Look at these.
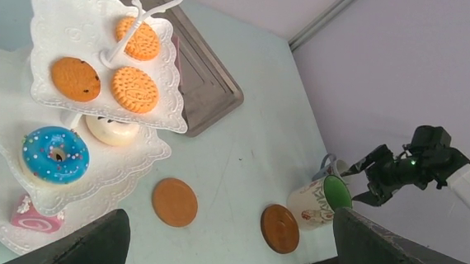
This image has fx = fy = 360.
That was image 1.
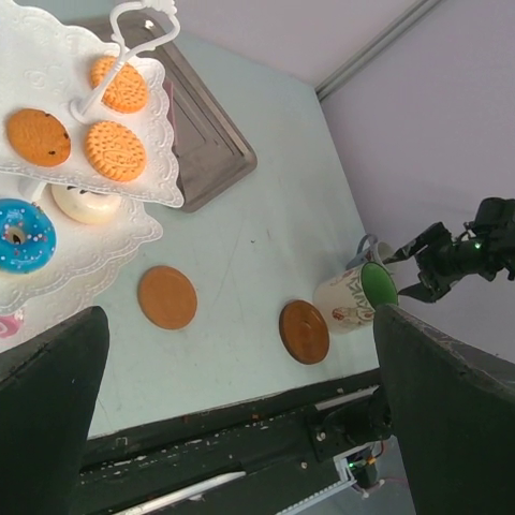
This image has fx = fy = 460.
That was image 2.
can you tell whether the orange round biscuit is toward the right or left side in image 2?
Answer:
Left
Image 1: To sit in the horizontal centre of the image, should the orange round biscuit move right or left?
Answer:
Right
